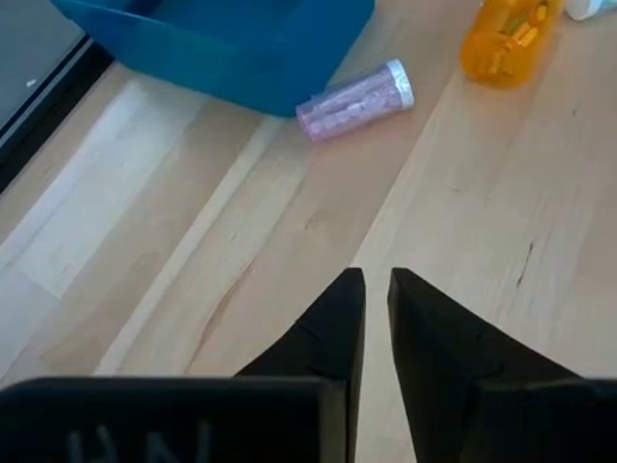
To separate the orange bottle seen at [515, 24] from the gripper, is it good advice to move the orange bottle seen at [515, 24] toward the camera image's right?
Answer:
yes
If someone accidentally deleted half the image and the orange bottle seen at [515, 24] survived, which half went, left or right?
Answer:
left
